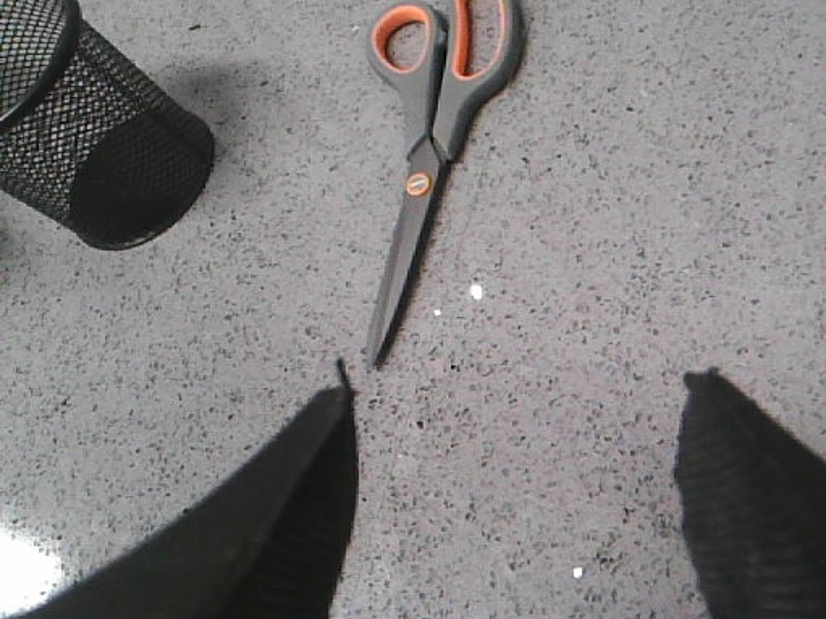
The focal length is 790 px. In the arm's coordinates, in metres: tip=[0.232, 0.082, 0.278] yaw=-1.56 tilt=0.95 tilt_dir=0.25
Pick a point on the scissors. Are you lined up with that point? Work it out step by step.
Scissors: at (429, 144)
Spot straight below the gripper: (698, 579)
Offset right in the image ≈ -0.089 m
Offset up in the image ≈ 0.181 m
Image right, in the arm's axes = (cos(yaw), sin(yaw)) = (cos(-1.56), sin(-1.56)) = (0.011, -1.000)
Image up, in the arm's axes = (-sin(yaw), cos(yaw)) = (1.000, 0.011)
Move = offset right × image right + offset up × image up = -0.089 × (0.011, -1.000) + 0.181 × (1.000, 0.011) = (0.180, 0.091) m
Goal = tip + move = (0.232, 0.082) + (0.180, 0.091) = (0.412, 0.173) m
Length of the move = √(0.180² + 0.091²) = 0.202 m
Lined up (within 0.02 m)? 0.202 ≥ 0.02, so no
